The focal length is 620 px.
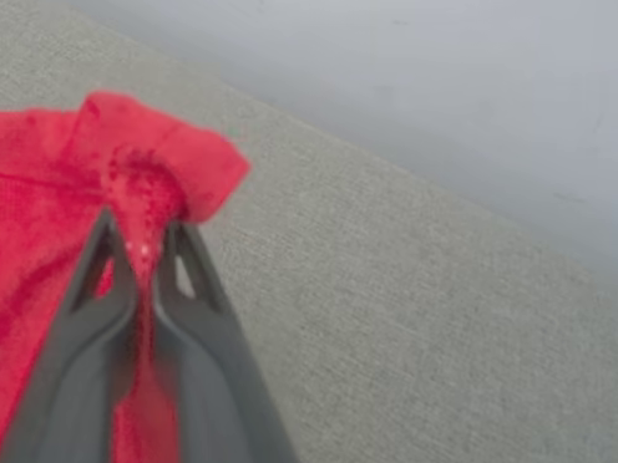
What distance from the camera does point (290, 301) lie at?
12.18 inches

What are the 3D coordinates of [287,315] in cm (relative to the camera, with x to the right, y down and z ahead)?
(-1.1, 4.0, 30.5)

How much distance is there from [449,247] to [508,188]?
0.234 meters

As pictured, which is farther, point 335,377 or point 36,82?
point 36,82

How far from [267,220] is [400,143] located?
10.80 inches

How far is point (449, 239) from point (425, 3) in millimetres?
204

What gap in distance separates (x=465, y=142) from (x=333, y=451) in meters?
0.348

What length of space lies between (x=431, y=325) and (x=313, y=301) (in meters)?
0.060

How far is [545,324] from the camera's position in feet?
1.170

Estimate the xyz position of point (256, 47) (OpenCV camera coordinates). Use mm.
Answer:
(-46, -166, 550)

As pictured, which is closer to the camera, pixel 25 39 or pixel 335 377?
pixel 335 377

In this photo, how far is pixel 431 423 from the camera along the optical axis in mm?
300

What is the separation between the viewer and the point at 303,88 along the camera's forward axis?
0.567 metres

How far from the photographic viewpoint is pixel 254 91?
0.585m

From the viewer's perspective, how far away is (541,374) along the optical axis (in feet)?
1.104

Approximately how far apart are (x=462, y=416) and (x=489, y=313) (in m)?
0.061

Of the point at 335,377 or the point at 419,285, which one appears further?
the point at 419,285

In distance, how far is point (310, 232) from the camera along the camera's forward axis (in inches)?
13.34

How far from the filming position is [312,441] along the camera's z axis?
10.85 inches

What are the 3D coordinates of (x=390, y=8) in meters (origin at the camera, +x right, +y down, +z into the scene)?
(0.061, -0.171, 0.487)

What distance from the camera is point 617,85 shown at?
1.581 ft
